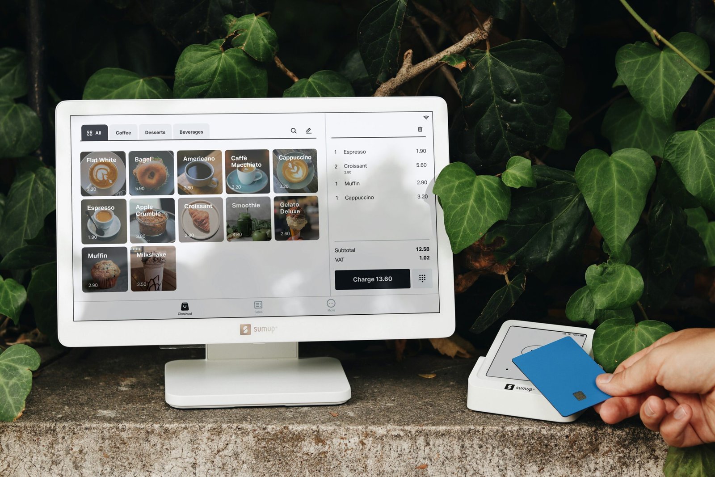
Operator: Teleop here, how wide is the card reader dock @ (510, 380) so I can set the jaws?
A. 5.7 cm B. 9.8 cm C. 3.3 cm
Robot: B
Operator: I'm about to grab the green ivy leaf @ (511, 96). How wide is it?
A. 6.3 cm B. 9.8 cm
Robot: B
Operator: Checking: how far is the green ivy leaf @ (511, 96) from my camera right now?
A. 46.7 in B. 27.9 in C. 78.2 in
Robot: B
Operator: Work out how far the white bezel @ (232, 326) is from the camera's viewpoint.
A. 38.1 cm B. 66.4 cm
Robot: B
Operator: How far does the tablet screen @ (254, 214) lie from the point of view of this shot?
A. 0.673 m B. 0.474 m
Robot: A
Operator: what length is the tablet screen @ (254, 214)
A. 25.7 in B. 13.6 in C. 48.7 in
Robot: B
